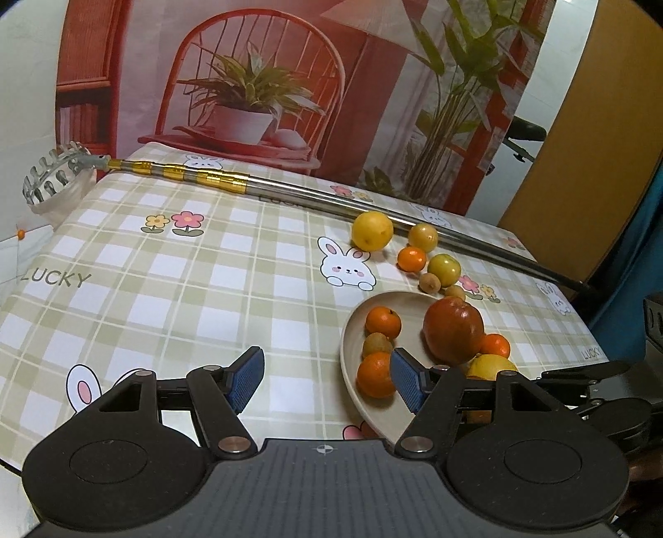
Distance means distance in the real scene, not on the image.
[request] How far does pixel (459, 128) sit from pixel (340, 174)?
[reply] It comes to 0.355 meters.
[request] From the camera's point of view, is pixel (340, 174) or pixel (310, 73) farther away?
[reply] Farther: pixel (340, 174)
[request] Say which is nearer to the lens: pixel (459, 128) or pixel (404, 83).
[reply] I'd say pixel (404, 83).
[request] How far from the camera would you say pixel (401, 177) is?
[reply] Maybe 0.788 meters.
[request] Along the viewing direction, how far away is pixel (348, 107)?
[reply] Its depth is about 0.643 meters.
